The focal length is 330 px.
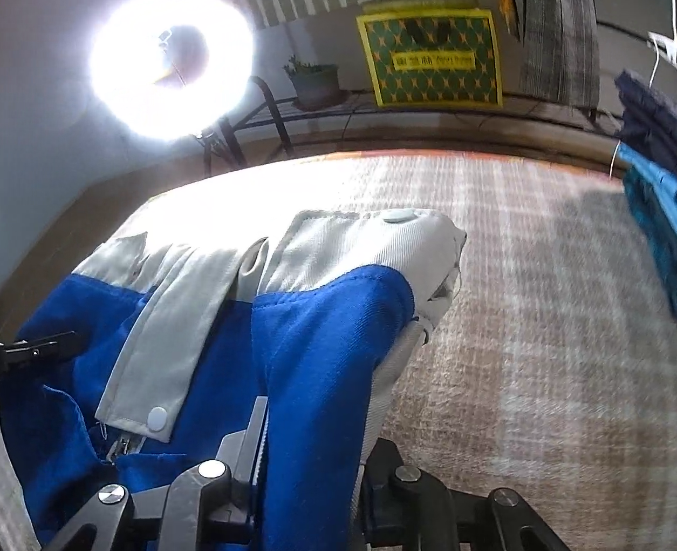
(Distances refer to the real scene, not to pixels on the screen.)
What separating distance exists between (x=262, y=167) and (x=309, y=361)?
1.520ft

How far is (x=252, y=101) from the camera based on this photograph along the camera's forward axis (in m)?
1.092

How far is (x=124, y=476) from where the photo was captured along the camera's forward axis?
0.431ft

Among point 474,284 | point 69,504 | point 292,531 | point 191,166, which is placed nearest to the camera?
point 292,531

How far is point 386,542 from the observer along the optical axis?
2.34 inches

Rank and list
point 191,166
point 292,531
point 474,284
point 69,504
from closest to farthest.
point 292,531 → point 69,504 → point 474,284 → point 191,166

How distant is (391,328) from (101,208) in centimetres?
206.5

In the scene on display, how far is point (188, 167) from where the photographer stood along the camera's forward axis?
1.511 meters

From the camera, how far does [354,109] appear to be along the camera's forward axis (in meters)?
0.875

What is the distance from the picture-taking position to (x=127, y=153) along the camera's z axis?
5.703 ft

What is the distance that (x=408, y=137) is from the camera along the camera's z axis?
1.136 meters

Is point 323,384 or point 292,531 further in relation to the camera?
point 323,384

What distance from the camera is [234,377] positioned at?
15.5cm

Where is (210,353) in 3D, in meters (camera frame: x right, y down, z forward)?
(-0.068, 0.041, 0.163)

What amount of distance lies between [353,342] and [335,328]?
0.010 m

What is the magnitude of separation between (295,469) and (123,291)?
198 millimetres

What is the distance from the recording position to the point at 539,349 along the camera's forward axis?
0.633 ft

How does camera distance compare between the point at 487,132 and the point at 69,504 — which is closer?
the point at 69,504

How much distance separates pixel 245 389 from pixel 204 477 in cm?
8.7

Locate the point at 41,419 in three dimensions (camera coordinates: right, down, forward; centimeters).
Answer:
(-18.8, 8.5, 13.2)

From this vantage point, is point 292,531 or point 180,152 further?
point 180,152

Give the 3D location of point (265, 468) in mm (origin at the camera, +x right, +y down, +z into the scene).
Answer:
(-19, 53, 79)
